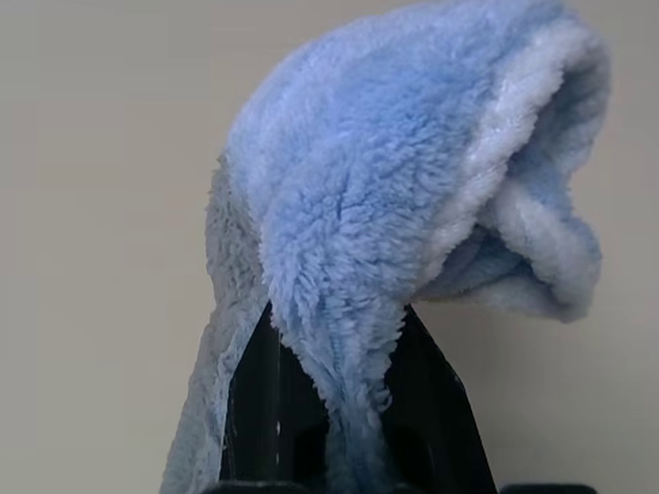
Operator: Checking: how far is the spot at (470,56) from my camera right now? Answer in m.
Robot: 0.080 m
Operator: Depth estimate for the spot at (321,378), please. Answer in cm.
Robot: 8.2 cm
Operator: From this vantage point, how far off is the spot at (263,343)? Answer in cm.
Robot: 9.1 cm
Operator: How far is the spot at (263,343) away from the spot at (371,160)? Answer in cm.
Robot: 3.6 cm
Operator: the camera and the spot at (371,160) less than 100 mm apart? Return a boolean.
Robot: true
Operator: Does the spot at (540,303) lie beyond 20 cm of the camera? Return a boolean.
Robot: false
